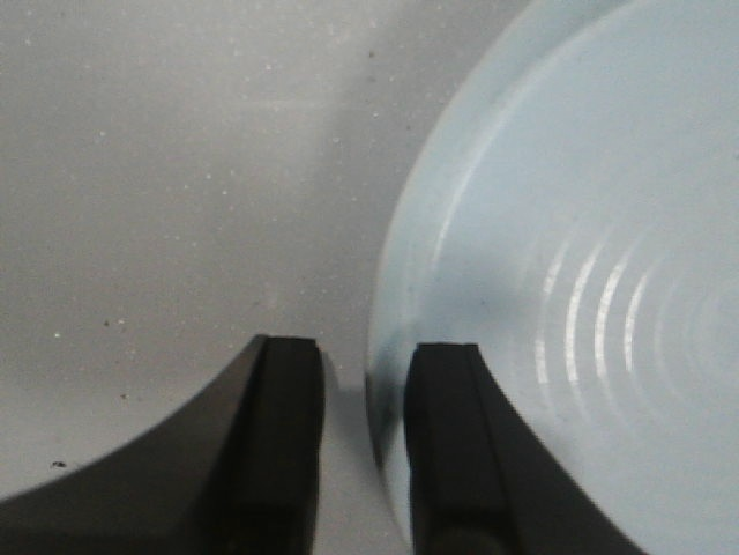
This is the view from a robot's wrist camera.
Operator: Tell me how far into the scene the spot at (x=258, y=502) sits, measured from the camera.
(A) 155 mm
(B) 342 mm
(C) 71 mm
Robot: C
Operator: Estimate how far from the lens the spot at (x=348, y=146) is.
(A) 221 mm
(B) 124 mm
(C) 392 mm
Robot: B
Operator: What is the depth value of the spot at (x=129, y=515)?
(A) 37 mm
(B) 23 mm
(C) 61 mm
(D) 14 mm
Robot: C
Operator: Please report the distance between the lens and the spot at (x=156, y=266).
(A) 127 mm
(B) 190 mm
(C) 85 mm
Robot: A
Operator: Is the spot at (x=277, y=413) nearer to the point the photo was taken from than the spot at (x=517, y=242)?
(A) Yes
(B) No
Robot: A
